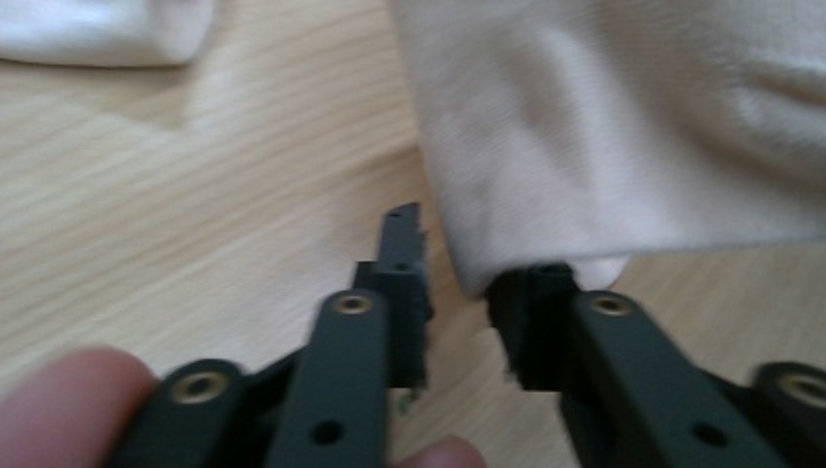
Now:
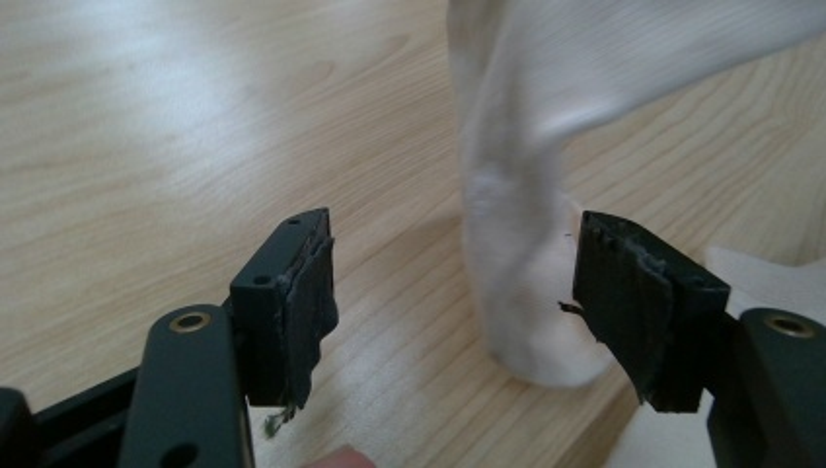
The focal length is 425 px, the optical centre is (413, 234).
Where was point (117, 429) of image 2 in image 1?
on the gripper
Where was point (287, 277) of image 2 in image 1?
on the gripper
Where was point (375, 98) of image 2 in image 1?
out of view
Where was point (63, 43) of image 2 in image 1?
out of view
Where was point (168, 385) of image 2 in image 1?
on the gripper
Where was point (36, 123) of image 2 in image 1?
out of view
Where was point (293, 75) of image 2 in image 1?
out of view
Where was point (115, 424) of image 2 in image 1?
on the gripper
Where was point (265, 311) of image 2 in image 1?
on the gripper
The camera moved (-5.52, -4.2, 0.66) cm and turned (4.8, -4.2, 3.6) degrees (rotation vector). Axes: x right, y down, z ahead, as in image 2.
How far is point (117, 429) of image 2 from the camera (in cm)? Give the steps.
Match in image 1: it moves with the camera, so can't triangulate
Depth ≈ 5.7 cm
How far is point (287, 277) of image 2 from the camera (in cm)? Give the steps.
Match in image 1: it moves with the camera, so can't triangulate
Depth ≈ 7.2 cm
